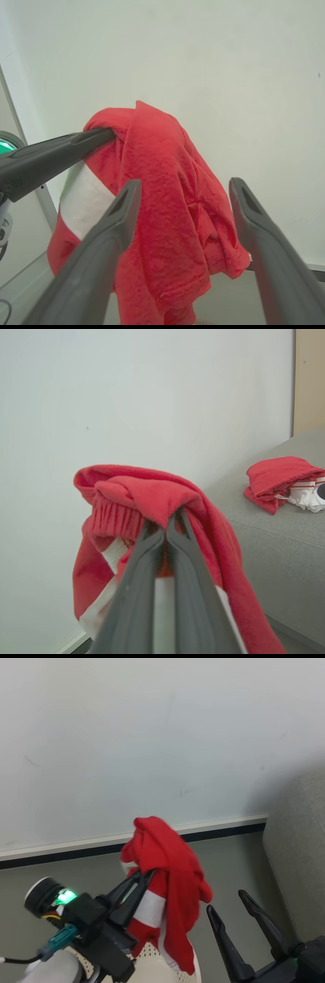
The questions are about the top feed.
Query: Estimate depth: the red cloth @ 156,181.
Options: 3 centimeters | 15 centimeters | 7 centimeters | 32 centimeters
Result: 15 centimeters
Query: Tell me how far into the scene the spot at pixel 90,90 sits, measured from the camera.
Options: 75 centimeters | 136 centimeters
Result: 75 centimeters
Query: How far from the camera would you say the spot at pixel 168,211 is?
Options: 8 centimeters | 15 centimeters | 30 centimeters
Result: 15 centimeters
